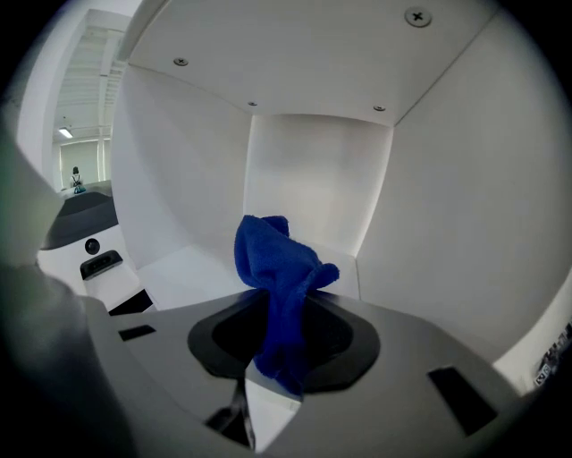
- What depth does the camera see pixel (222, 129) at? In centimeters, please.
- Close to 17.8cm.
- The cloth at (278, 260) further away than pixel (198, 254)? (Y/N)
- N
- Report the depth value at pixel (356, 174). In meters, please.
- Somewhere near 0.207m.
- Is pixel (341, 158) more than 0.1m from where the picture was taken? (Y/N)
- Y
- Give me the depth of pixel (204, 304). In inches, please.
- I'd estimate 2.7in.
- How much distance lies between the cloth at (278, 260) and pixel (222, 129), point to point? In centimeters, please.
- Straight line: 22.0cm.
